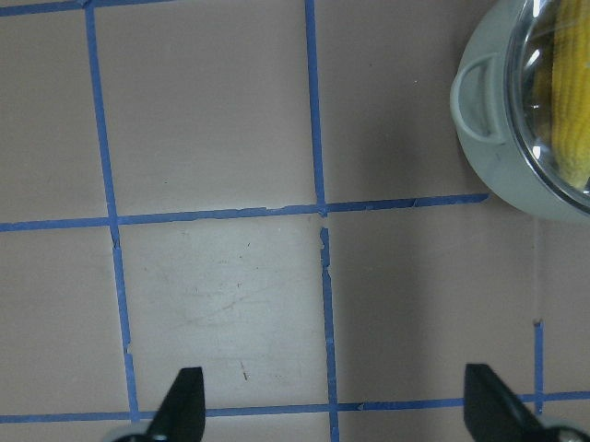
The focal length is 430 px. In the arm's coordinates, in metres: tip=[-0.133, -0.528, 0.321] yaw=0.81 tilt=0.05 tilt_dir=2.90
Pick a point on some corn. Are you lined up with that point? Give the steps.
Corn: pixel (570, 87)
Where the gripper would land: (317, 252)
Offset right in the image ≈ 0.223 m
Offset up in the image ≈ 0.156 m
Image right, in the arm's axes = (cos(yaw), sin(yaw)) = (cos(0.81), sin(0.81)) = (0.689, 0.724)
Image up, in the arm's axes = (-sin(yaw), cos(yaw)) = (-0.724, 0.689)
Move = offset right * image right + offset up * image up = 0.223 * (0.689, 0.724) + 0.156 * (-0.724, 0.689) = (0.041, 0.269) m
New position = tip + move = (-0.133, -0.528) + (0.041, 0.269) = (-0.092, -0.259) m
Distance to move = sqrt(0.041^2 + 0.269^2) = 0.272 m
Lined up (within 0.02 m)? 0.272 >= 0.02, so no
